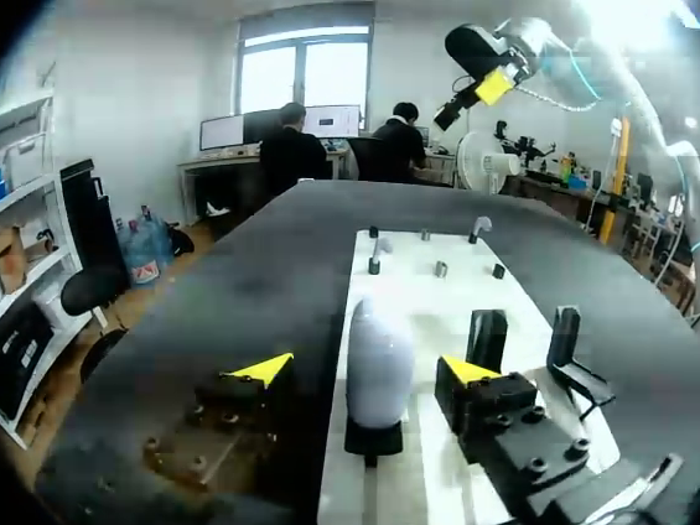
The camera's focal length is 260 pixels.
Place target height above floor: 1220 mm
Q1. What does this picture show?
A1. It shows a dark worktop with a white board and a pale rounded object on it between two gripper jaws, in a room where two people sit at desks by a window.

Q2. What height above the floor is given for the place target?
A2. The place target height is given as 1220 mm above the floor.

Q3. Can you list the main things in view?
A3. Gripper jaws, pale rounded object, white board, dark table, robot arm, fan, monitors, two people, shelves, water bottles, window.

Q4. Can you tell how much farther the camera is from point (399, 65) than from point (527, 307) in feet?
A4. I'd say 6.4 feet.

